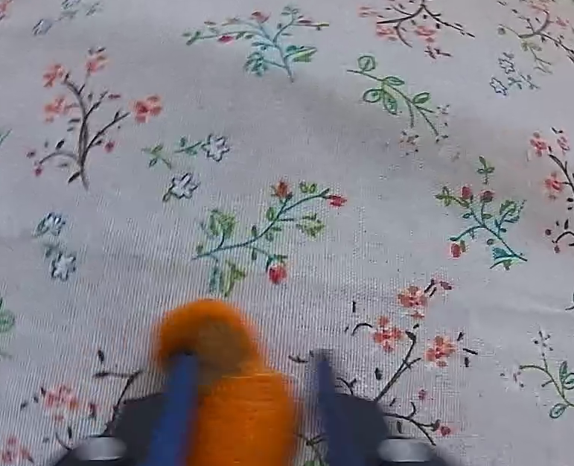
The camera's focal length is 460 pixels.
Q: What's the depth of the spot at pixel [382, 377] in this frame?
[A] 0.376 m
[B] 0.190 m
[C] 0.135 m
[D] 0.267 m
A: C
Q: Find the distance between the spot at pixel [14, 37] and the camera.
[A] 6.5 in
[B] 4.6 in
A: A
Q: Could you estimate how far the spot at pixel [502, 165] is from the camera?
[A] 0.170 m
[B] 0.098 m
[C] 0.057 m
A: A
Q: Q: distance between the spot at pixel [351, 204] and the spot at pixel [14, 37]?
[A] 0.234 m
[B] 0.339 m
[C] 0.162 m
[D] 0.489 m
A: C
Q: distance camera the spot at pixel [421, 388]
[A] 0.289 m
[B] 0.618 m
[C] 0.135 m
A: C
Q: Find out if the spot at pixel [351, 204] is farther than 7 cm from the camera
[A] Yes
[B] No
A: A
